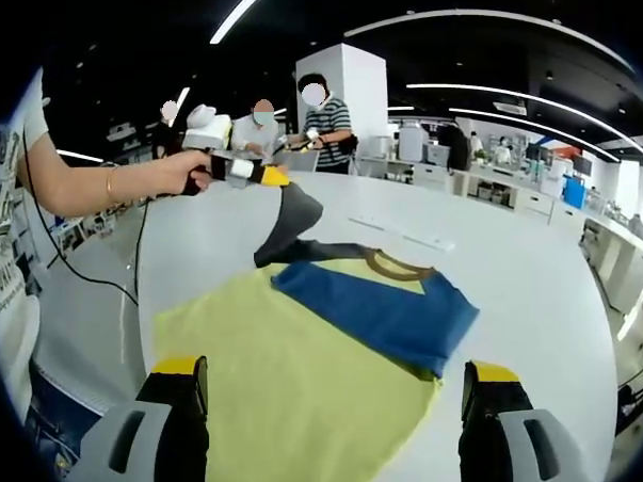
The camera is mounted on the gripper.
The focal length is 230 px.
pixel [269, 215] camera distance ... 27.9 inches.
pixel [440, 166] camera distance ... 78.7 inches.
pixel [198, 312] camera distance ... 12.0 inches.
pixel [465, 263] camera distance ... 15.0 inches.
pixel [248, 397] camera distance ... 7.3 inches.
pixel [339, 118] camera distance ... 59.7 inches.
